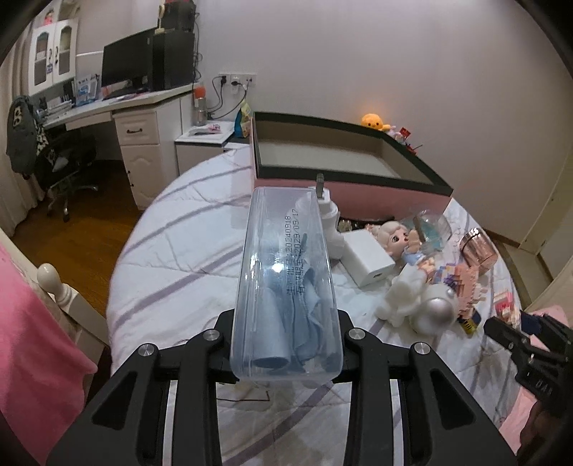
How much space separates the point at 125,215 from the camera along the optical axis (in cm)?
118.8

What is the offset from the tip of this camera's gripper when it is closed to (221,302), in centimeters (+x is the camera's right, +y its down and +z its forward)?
(-4.4, 1.4, 2.4)

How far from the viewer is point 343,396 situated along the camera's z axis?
0.112 m

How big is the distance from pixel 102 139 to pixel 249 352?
7.624ft

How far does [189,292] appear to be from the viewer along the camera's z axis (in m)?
0.155

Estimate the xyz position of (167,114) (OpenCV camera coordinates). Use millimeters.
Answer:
(-592, -630, 917)

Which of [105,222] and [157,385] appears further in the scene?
[105,222]

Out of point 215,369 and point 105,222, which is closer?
point 215,369

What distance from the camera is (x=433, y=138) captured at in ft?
3.922

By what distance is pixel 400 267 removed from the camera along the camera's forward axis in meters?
0.203

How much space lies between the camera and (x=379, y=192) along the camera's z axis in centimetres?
23.0

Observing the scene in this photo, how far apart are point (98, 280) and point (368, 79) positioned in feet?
6.286

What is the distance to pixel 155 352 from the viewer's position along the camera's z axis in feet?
0.205

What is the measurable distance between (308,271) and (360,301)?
4.34 inches

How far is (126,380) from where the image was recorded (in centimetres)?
4.7

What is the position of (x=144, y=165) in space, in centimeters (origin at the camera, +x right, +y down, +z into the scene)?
(-76.5, -38.9, 101.7)

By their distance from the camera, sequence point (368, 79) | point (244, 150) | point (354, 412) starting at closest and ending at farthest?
point (354, 412) < point (244, 150) < point (368, 79)

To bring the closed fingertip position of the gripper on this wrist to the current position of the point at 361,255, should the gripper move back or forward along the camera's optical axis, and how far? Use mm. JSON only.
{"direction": "forward", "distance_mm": 53}

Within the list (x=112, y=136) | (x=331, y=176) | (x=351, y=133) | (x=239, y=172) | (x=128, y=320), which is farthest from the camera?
(x=112, y=136)

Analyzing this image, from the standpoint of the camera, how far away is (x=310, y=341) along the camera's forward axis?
6.8cm

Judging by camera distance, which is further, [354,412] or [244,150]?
[244,150]

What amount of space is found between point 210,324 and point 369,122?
4.350 feet

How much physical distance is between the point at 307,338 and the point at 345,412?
3.62 inches

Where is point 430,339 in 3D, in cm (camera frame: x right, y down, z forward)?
(13.1, 9.1, 14.4)

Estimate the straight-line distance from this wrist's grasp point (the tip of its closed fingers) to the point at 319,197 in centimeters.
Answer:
9.0

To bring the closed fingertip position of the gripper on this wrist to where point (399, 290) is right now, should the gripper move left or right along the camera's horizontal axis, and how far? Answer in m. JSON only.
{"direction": "right", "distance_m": 0.087}

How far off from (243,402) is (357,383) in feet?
0.284
